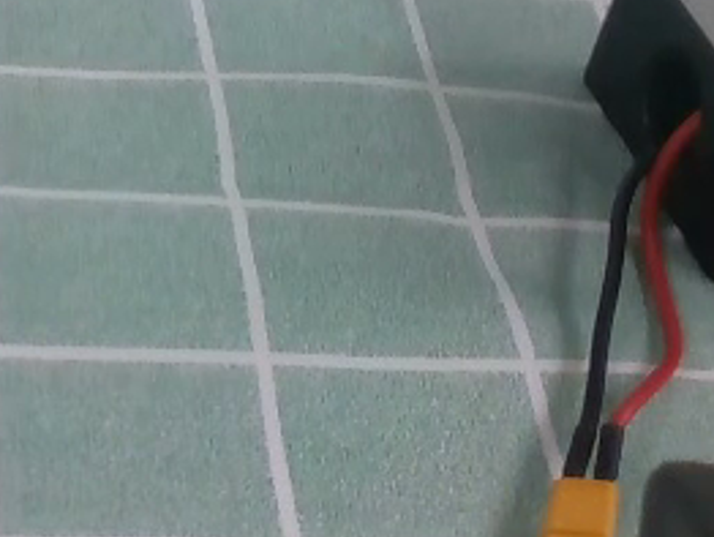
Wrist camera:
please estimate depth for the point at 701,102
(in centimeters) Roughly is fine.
Approximately 33 cm
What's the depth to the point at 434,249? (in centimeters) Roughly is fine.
Approximately 32 cm
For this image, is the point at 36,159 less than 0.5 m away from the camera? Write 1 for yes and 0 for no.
1
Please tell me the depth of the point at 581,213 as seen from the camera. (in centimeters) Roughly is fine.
Approximately 33 cm
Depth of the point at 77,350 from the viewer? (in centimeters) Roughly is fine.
Approximately 28 cm
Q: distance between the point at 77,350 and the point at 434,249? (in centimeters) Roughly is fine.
Approximately 7 cm
